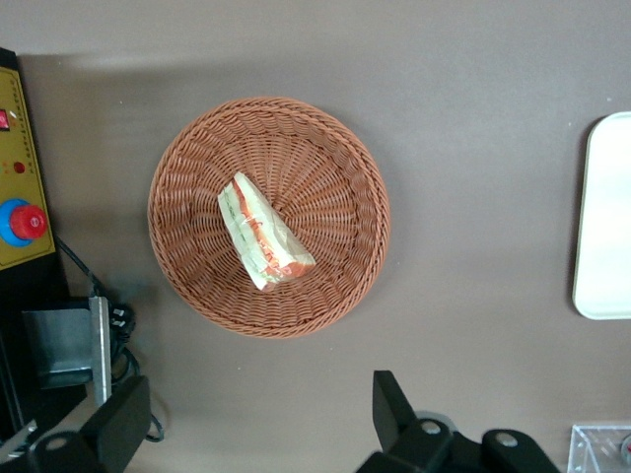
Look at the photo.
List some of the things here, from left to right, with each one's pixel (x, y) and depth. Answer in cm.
- yellow control box: [20, 176], 47.1 cm
- wrapped sandwich: [271, 254], 40.0 cm
- brown wicker basket: [325, 184], 48.6 cm
- white tray: [602, 278], 50.0 cm

